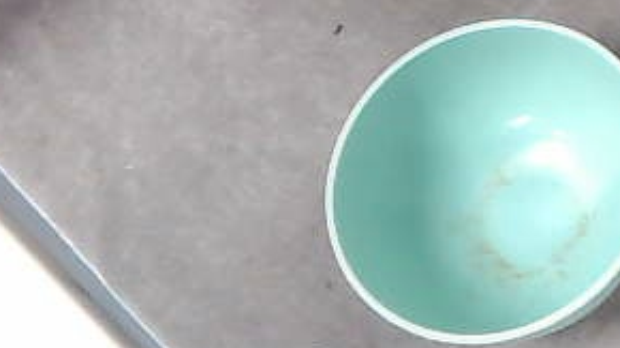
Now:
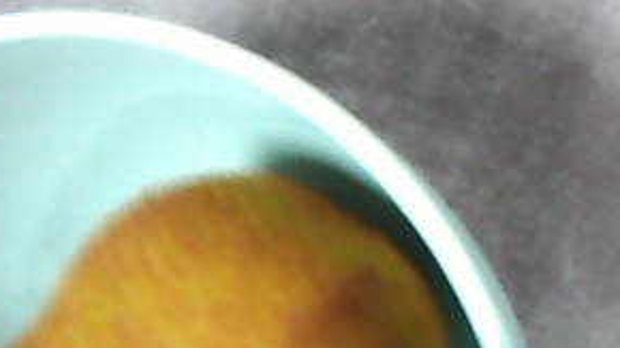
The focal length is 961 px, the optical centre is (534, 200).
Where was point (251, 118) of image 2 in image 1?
[558, 88]
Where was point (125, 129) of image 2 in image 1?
[510, 84]
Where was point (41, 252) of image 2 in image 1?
[456, 127]
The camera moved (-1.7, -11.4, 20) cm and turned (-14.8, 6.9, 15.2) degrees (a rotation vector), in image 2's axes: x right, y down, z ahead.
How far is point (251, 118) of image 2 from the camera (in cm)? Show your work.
In image 1: (558, 88)
Lens distortion: small
With the camera's turn undone = (558, 88) rotated by (14.8, -6.9, -15.2) degrees = (373, -163)
Shift in y = -163 − 118 = -281 px
Pixels from centre = -163 − 200 = -363 px
Depth = (focal length × move down − pixels from centre × move ahead) ÷ shift = (961 × (-11.4) − (-363) × 20) ÷ (-281) = (-10955.4 − (-7260)) ÷ (-281) = -3695.4 ÷ (-281) = 13.2 cm
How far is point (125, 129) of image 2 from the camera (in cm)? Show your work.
In image 1: (510, 84)
Lens distortion: small
With the camera's turn undone = (510, 84) rotated by (14.8, -6.9, -15.2) degrees = (322, -155)
Shift in y = -155 − 129 = -284 px
Pixels from centre = -155 − 200 = -355 px
Depth = (focal length × move down − pixels from centre × move ahead) ÷ shift = (961 × (-11.4) − (-355) × 20) ÷ (-284) = (-10955.4 − (-7100)) ÷ (-284) = -3855.4 ÷ (-284) = 13.6 cm
